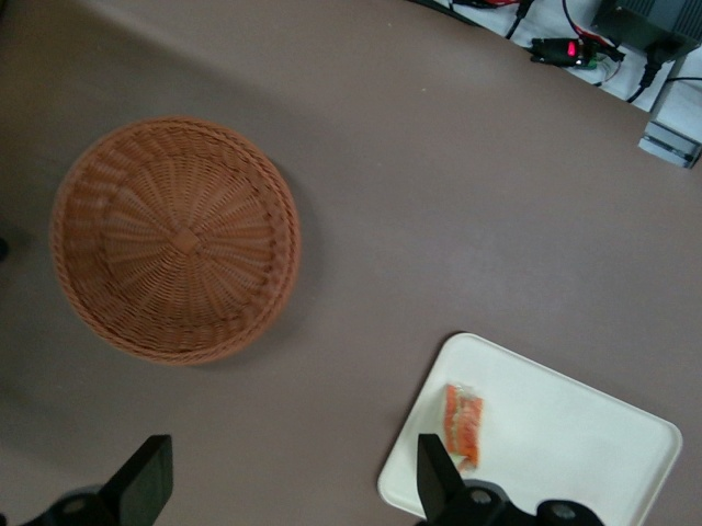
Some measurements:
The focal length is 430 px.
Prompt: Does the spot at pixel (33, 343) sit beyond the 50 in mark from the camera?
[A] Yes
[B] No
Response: B

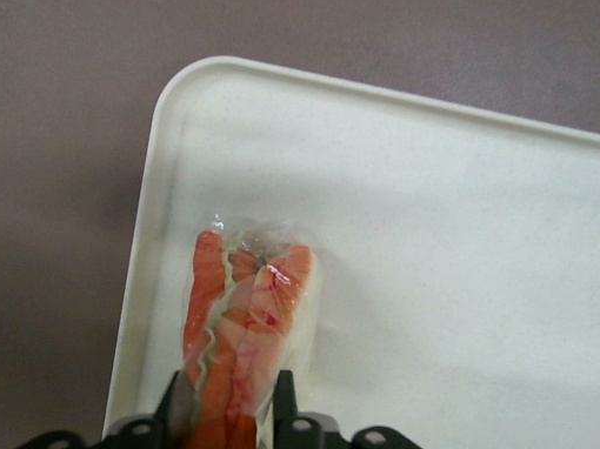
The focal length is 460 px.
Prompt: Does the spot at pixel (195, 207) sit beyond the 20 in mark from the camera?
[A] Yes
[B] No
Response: B

